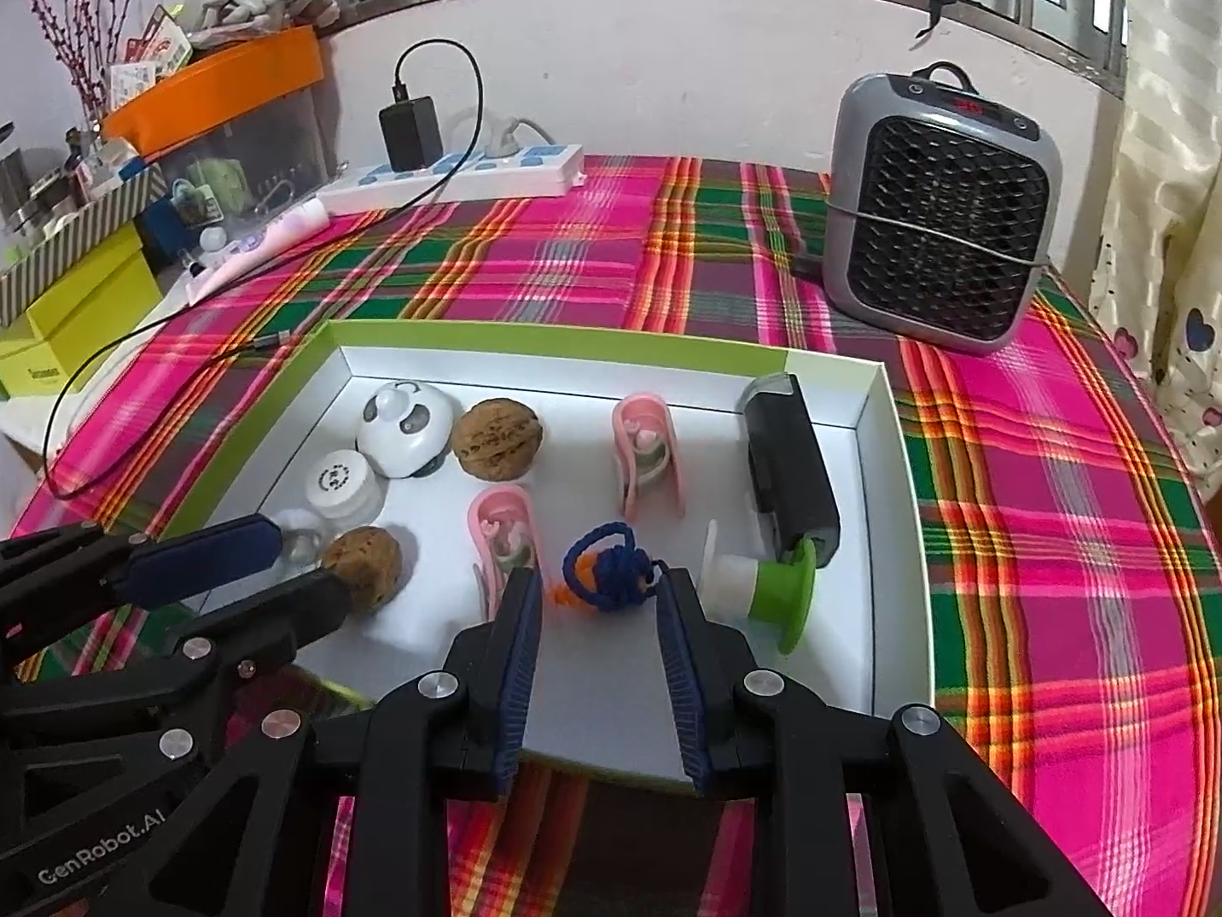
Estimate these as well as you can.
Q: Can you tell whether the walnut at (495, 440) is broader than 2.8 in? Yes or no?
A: no
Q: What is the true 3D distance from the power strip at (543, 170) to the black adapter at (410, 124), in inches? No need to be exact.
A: 5
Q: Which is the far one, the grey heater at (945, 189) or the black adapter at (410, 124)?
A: black adapter
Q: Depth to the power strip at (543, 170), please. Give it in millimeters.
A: 370
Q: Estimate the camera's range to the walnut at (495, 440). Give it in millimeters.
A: 175
